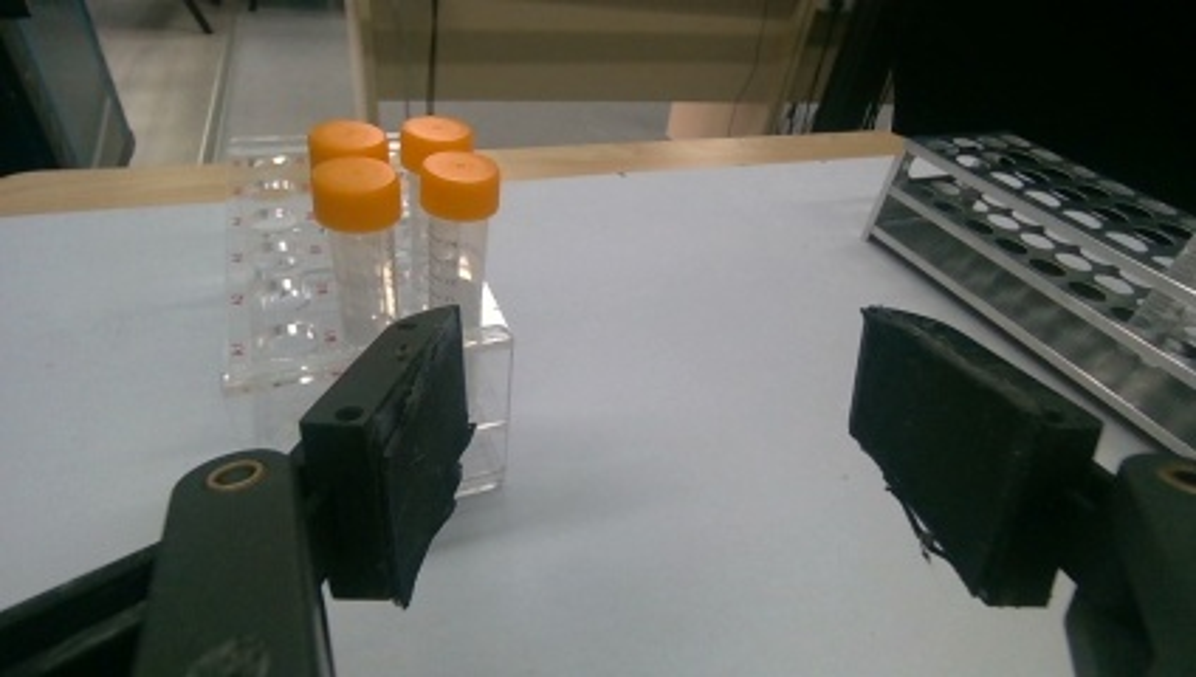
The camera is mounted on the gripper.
the orange cap located at (354, 181) grip opening ... 19 mm
the orange cap located at (354, 181) camera depth ... 147 mm
